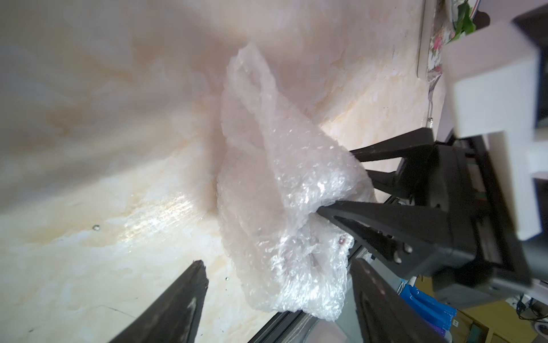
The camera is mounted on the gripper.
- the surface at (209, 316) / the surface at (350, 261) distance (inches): 10.6
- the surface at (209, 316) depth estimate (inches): 7.8
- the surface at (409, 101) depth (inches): 14.1
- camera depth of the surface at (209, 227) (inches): 6.7
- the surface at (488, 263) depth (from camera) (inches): 3.8
